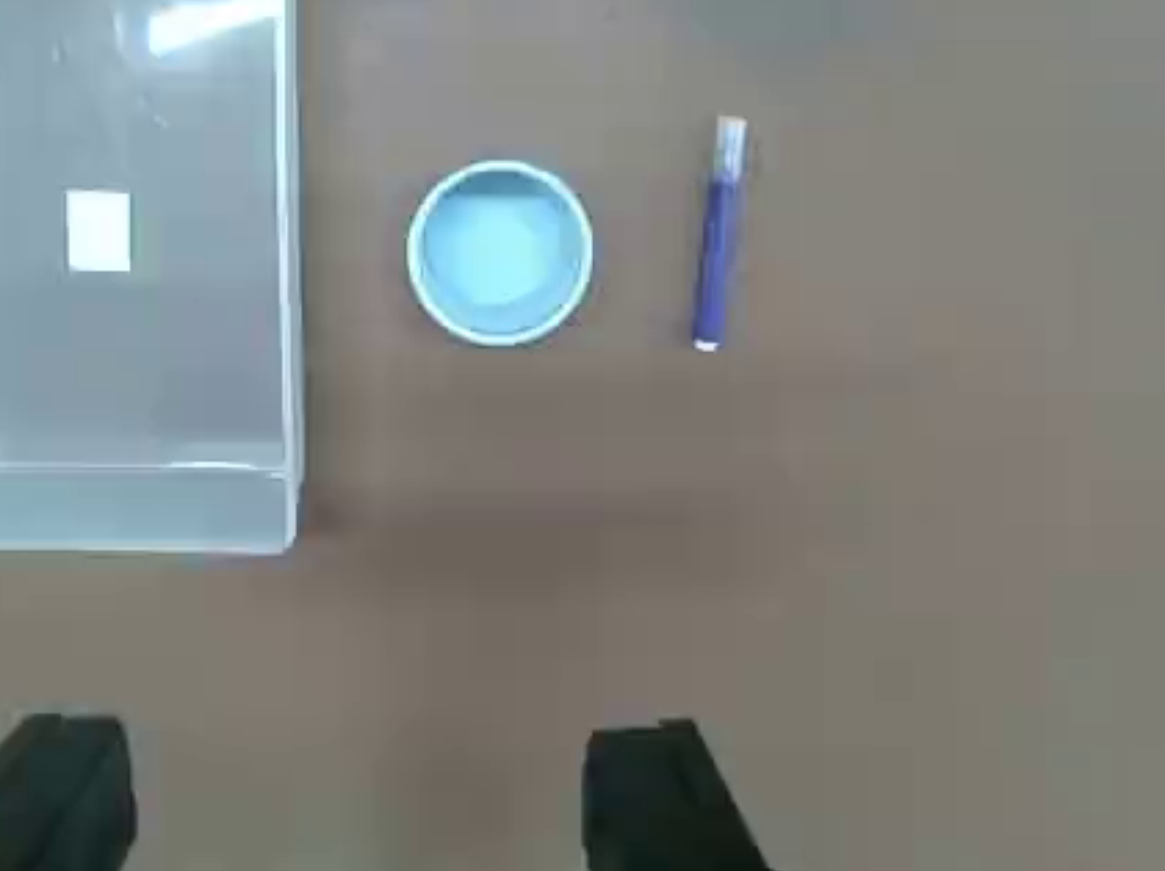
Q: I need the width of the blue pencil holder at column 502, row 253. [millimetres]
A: 102 mm
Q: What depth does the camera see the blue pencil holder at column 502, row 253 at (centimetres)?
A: 61.4 cm
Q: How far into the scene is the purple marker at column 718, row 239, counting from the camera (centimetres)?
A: 60.6 cm
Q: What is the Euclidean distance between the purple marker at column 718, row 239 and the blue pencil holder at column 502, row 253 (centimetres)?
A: 12.2 cm
